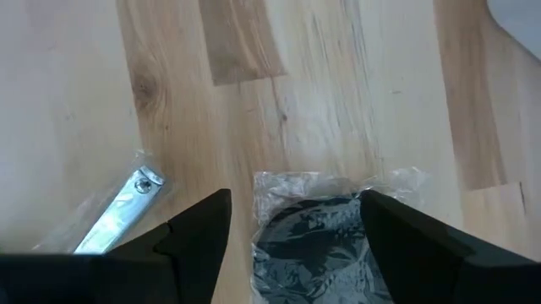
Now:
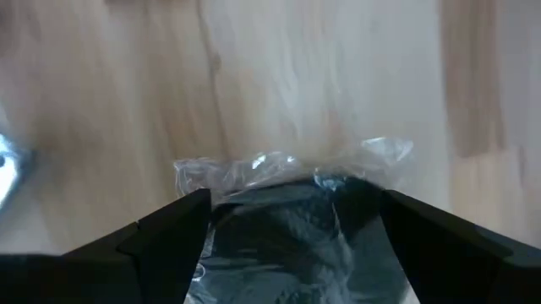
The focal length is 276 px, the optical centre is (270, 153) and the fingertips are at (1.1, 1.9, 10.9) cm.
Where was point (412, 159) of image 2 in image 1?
[429, 185]
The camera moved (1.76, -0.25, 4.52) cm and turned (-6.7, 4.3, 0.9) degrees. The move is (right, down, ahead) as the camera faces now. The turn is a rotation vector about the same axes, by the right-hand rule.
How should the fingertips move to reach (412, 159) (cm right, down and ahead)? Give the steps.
Same point in image 1: (429, 185)
Lens distortion: small, but the point shifts too little to triangulate reliably
Depth by eye: about 12.9 cm
Right of the camera = (x - centre x) * depth / focal length = (412 - 270) * 12.9 / 276 = 6.6 cm
Down from the camera = (y - centre y) * depth / focal length = (159 - 153) * 12.9 / 276 = 0.3 cm
From the fingertips = (right, down, depth) - fingertips = (6.6, 0.3, 12.9) - (1.1, 1.9, 10.9) = (5.5, -1.6, 2.0) cm
Between the fingers? no
